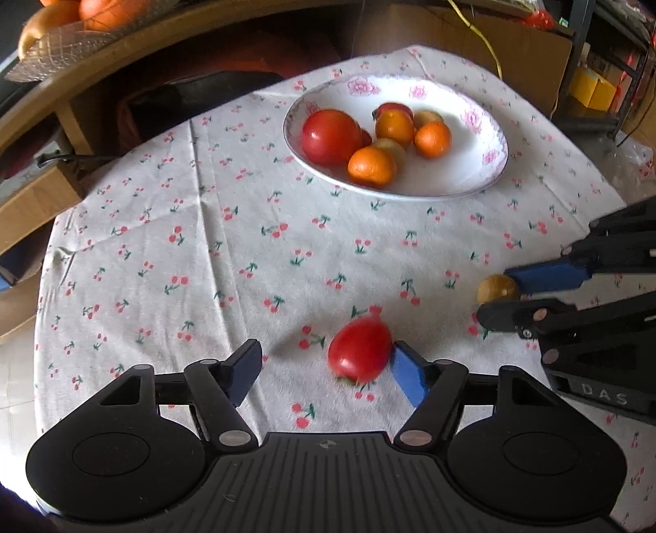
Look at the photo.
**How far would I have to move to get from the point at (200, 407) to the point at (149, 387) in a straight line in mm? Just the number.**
19

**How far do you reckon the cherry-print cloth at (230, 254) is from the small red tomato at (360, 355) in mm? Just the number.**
116

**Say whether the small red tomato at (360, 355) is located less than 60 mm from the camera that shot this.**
No.

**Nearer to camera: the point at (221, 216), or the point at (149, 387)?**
point at (149, 387)

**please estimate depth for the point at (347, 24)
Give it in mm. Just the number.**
394

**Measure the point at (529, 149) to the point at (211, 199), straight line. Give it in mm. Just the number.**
315

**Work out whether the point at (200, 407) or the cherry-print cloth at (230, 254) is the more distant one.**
cherry-print cloth at (230, 254)

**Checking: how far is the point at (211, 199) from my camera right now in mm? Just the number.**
231

